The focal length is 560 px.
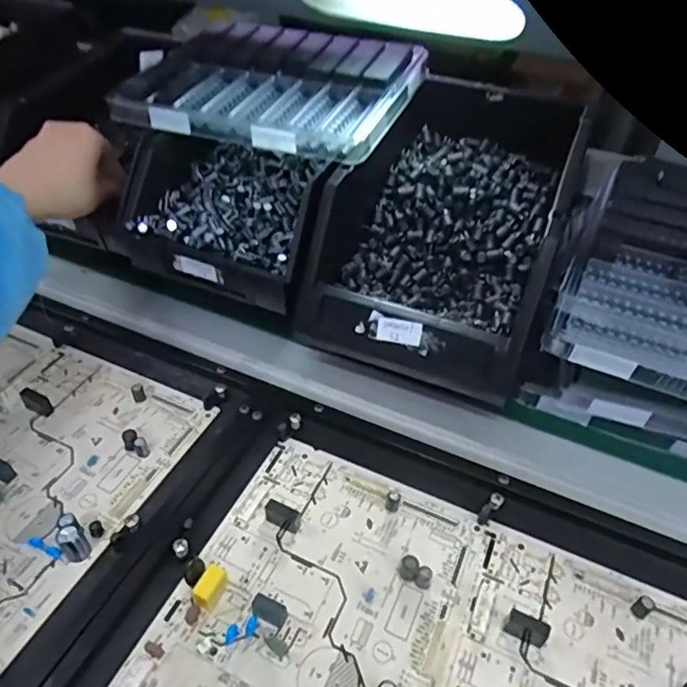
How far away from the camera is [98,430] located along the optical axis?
38.1cm

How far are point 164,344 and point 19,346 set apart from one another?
11.0 cm

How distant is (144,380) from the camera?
0.414 meters

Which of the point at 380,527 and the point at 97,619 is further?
the point at 380,527

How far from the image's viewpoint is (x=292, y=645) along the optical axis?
11.29 inches

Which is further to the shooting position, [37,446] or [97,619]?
[37,446]

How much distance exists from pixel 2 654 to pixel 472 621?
0.241 m

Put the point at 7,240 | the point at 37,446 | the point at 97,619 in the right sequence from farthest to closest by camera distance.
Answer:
the point at 37,446 > the point at 7,240 > the point at 97,619

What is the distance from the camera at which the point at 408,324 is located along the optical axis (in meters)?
0.374

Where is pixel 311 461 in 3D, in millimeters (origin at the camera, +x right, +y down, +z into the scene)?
(-21, 79, 371)

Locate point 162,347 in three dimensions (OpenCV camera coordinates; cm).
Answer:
(-14.3, 0.3, 44.1)

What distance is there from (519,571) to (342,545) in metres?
0.103

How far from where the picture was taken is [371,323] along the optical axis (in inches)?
14.97

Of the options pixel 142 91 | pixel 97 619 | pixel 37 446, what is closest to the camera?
pixel 97 619

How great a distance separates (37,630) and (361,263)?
31.0 cm

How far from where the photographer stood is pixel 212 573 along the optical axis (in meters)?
0.296

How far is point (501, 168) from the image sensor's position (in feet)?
1.525

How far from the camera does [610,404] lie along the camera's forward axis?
14.16 inches

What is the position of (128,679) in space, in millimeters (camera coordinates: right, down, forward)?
(-104, 163, 271)

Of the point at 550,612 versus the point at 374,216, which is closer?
the point at 550,612

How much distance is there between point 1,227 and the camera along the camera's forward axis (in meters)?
0.325

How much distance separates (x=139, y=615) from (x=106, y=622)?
1.6 centimetres

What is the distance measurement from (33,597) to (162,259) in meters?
0.239
